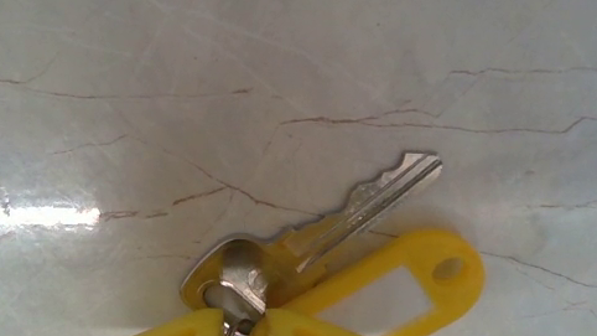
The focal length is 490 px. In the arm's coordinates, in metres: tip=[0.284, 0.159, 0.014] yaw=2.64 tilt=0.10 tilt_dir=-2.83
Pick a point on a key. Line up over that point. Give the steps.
Key: pixel (373, 199)
Where the gripper would land: (243, 326)
Offset right in the picture: about 0.023 m
Offset up in the picture: about 0.026 m
Picture right, in the arm's axes = (cos(yaw), sin(yaw)) = (cos(2.64), sin(2.64)) = (-0.877, 0.481)
Picture up, in the arm's axes = (-sin(yaw), cos(yaw)) = (-0.481, -0.877)
Move = offset right * picture right + offset up * picture up = 0.023 * (-0.877, 0.481) + 0.026 * (-0.481, -0.877) = (-0.033, -0.012) m
Goal = tip + move = (0.284, 0.159) + (-0.033, -0.012) = (0.251, 0.147) m
Length of the move = sqrt((-0.033)^2 + (-0.012)^2) = 0.035 m
Already lined up (within 0.02 m)? 0.035 >= 0.02, so no
